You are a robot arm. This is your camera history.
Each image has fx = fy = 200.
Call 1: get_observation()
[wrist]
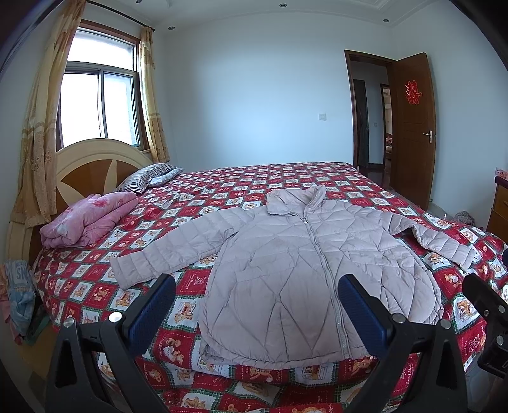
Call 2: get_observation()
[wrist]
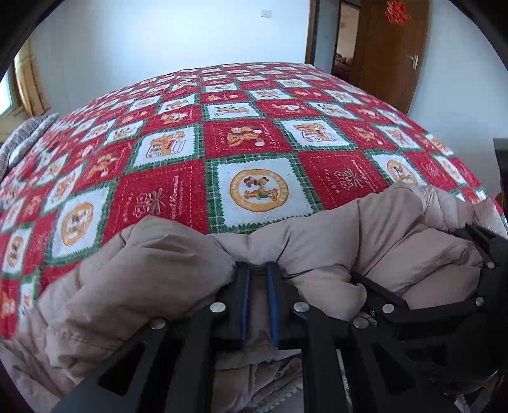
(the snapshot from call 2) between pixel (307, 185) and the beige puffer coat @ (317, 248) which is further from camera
Pixel (307, 185).
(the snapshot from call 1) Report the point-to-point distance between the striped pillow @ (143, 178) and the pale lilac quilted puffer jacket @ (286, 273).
1412 mm.
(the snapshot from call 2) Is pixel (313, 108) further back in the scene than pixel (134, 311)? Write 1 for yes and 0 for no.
1
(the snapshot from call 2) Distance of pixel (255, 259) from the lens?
112 mm.
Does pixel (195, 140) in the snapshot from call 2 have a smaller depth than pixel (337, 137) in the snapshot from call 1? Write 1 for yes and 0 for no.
1
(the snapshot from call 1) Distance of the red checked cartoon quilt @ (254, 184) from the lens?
1122 mm.
